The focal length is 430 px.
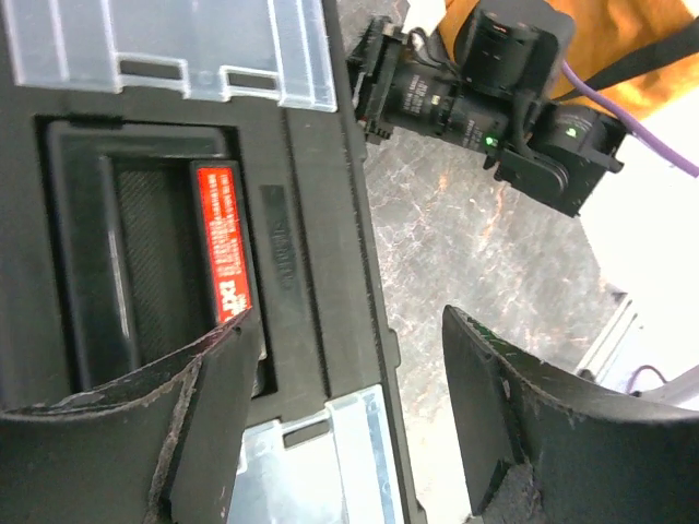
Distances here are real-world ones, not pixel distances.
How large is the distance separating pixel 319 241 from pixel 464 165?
1.409 feet

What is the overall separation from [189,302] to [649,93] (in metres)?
0.509

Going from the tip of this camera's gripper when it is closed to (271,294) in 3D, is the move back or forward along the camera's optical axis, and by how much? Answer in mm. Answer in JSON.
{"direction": "forward", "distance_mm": 51}

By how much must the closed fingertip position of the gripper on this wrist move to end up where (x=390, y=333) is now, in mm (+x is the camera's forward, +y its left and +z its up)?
(89, -21, -19)

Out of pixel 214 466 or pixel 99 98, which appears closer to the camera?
pixel 214 466

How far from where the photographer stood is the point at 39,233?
0.156 metres

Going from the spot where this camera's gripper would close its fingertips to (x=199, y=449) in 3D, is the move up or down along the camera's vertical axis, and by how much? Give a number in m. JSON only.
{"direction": "down", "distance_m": 0.021}

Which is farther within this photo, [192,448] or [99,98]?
[99,98]

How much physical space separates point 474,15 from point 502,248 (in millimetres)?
375

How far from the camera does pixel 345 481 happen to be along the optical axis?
21.0 centimetres

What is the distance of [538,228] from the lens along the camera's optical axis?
0.670 meters

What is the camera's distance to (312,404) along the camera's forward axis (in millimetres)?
205

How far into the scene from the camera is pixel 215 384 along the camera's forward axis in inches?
4.04

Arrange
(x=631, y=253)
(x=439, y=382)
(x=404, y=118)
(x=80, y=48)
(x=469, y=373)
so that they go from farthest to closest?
(x=631, y=253) → (x=439, y=382) → (x=404, y=118) → (x=80, y=48) → (x=469, y=373)

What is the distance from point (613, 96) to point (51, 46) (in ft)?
1.670

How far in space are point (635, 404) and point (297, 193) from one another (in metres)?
0.175

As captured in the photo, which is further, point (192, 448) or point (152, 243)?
point (152, 243)

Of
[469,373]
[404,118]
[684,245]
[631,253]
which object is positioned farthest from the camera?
[631,253]

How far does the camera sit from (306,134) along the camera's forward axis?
8.75 inches

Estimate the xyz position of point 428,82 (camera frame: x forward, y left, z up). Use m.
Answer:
(0.357, -0.061, 0.152)

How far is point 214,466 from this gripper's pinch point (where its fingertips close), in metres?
0.064

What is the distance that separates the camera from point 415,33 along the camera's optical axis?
0.360 meters

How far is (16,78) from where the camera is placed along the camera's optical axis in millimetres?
157

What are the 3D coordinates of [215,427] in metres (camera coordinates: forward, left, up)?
(0.103, 0.034, -0.040)

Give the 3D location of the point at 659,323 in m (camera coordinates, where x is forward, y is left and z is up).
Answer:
(0.797, -0.570, -0.114)

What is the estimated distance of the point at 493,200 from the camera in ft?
2.025

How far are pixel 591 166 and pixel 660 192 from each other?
5.4cm
